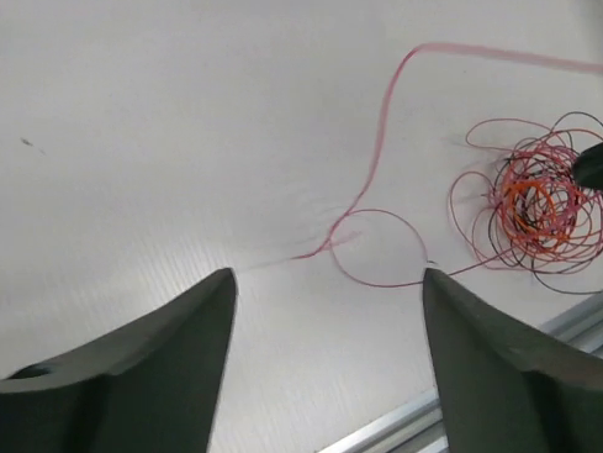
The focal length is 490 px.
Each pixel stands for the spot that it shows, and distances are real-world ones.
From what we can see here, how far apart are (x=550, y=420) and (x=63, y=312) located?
0.313 metres

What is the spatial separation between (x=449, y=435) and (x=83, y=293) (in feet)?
0.885

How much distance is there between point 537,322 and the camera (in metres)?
0.455

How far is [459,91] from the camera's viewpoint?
0.460 metres

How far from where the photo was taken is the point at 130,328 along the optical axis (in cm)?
9.6

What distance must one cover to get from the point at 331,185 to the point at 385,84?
0.377 ft

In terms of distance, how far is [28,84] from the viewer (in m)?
0.326

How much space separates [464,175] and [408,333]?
0.525ft

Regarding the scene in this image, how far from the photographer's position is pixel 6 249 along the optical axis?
305mm

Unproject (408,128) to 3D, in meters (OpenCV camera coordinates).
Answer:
(0.095, -0.088, 0.433)

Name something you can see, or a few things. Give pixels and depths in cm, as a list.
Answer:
- table (120, 68): 34.9 cm

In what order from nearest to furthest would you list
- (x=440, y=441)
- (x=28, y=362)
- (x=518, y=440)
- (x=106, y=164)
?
(x=518, y=440), (x=28, y=362), (x=106, y=164), (x=440, y=441)

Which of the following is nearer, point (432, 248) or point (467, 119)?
point (432, 248)

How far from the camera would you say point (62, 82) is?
33.3 centimetres

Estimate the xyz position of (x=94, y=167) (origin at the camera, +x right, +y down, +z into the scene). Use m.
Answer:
(-0.143, -0.040, 0.331)

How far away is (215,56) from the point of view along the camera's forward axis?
378mm

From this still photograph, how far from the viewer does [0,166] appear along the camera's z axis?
1.021ft

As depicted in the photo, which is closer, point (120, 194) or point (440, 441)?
point (120, 194)
